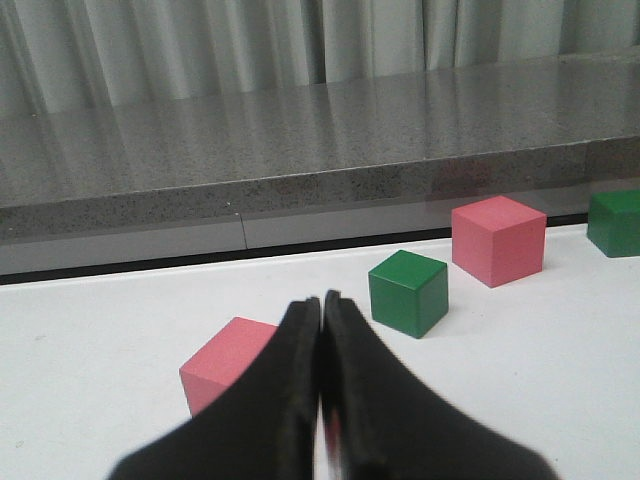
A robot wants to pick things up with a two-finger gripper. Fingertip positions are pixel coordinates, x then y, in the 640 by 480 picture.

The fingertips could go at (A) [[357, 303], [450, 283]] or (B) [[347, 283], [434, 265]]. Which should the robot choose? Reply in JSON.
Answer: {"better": "A", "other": "slips"}

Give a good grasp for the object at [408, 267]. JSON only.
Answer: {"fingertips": [[359, 304], [454, 285]]}

